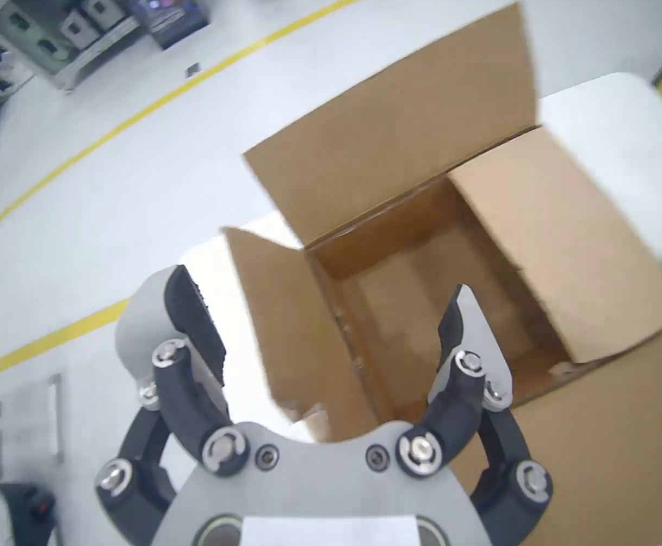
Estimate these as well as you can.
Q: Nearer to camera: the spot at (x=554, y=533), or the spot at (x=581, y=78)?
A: The spot at (x=554, y=533).
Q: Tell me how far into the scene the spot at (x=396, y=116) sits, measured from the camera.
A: 9.4 in.
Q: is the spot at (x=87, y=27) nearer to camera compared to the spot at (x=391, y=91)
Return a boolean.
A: False
